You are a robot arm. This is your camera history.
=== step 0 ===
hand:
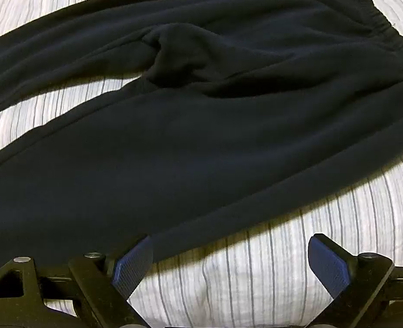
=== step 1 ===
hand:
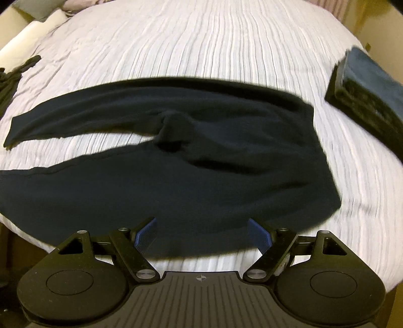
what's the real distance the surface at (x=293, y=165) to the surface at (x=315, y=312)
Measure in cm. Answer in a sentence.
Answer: Measured in 3D, the distance from the surface at (x=293, y=165) to the surface at (x=315, y=312) is 24.7 centimetres.
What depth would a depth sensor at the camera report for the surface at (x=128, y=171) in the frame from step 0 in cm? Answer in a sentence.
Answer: The surface at (x=128, y=171) in the frame from step 0 is at a depth of 29.0 centimetres.
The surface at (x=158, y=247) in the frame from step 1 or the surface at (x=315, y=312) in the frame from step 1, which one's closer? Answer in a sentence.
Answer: Between the surface at (x=315, y=312) in the frame from step 1 and the surface at (x=158, y=247) in the frame from step 1, the one that comes first in depth is the surface at (x=315, y=312) in the frame from step 1.
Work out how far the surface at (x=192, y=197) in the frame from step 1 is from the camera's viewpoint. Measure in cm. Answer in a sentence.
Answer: Measured from the camera, the surface at (x=192, y=197) in the frame from step 1 is 26.0 centimetres away.
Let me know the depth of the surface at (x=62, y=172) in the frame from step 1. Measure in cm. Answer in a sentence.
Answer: The estimated depth of the surface at (x=62, y=172) in the frame from step 1 from the camera is 30.0 centimetres.
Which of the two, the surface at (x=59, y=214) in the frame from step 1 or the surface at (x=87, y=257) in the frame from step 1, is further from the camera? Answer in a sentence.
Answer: Seen from the camera, of the surface at (x=59, y=214) in the frame from step 1 and the surface at (x=87, y=257) in the frame from step 1 the further one is the surface at (x=59, y=214) in the frame from step 1.
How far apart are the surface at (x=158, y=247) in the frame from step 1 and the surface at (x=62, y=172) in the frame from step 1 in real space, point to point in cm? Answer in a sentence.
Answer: The 3D distance between the surface at (x=158, y=247) in the frame from step 1 and the surface at (x=62, y=172) in the frame from step 1 comes to 24.5 centimetres.
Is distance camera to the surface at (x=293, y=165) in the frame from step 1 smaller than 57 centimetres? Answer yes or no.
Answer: yes
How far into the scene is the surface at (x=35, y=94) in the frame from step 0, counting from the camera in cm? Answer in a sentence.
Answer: The estimated depth of the surface at (x=35, y=94) in the frame from step 0 from the camera is 33.8 centimetres.
